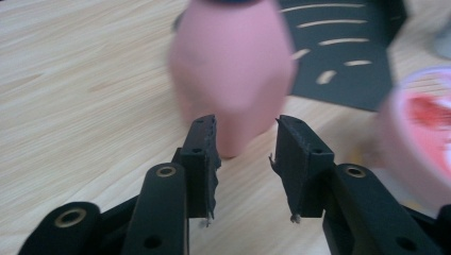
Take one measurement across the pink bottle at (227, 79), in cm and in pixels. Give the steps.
Real size ≈ 7.8 cm
Edge pixels: (172, 79), (291, 79)
Apparent size = 291 - 172 = 119 px
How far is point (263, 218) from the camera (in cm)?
15.8
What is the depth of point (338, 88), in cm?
22.6
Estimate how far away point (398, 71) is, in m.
0.243
